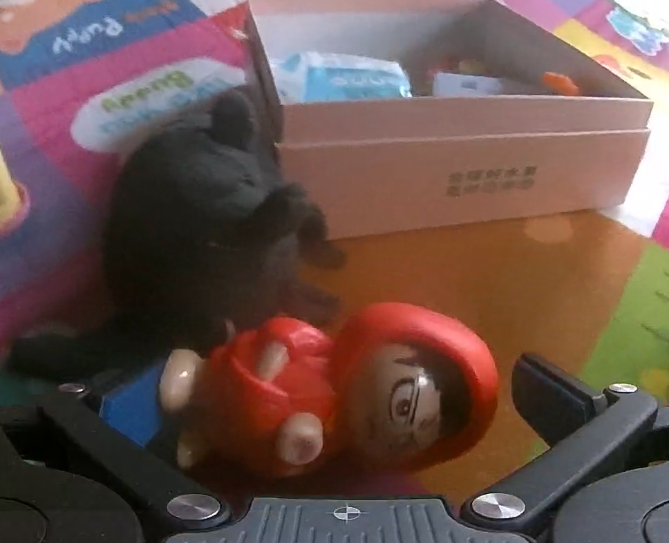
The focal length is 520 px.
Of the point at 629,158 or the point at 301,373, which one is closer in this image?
the point at 301,373

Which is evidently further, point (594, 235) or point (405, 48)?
point (405, 48)

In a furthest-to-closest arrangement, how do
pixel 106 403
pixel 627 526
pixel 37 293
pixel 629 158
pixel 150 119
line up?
pixel 150 119 → pixel 629 158 → pixel 37 293 → pixel 106 403 → pixel 627 526

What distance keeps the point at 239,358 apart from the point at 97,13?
391 millimetres

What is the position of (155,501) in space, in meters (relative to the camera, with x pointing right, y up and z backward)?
(-0.025, -0.033, -0.065)

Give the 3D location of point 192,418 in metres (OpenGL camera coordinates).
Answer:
(-0.036, -0.038, -0.126)

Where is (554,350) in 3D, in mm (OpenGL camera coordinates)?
(87, -32, -190)

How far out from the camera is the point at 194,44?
387 mm

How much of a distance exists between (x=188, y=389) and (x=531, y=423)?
0.085m

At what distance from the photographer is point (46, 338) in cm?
16.5

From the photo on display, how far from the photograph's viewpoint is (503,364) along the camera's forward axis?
0.186 m

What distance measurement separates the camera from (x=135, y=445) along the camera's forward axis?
0.079 metres

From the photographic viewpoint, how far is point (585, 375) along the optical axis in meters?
0.181

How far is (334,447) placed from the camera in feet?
0.402

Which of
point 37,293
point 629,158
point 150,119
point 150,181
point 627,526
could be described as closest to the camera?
point 627,526

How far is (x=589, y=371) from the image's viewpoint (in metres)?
0.182

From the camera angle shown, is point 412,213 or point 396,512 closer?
point 396,512

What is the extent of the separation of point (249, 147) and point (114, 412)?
10.1 cm

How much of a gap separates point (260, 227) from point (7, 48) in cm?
34.1

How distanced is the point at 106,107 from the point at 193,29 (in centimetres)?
11.9

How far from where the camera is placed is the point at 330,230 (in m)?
0.226

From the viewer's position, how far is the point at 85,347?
0.543 feet

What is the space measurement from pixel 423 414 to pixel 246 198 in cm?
8.0
